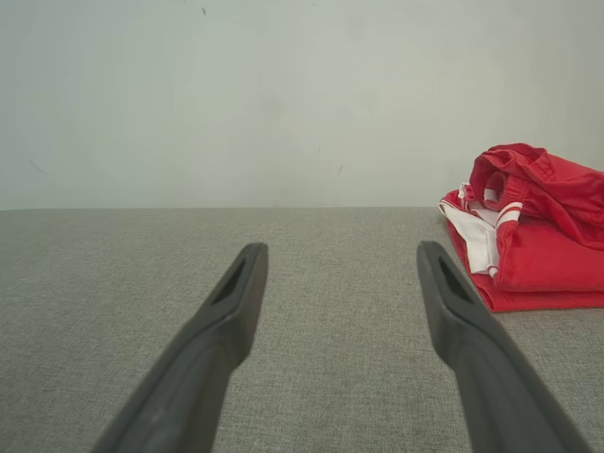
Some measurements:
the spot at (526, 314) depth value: 227mm
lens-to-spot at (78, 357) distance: 218mm
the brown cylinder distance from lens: brown cylinder not visible
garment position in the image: (577, 238)
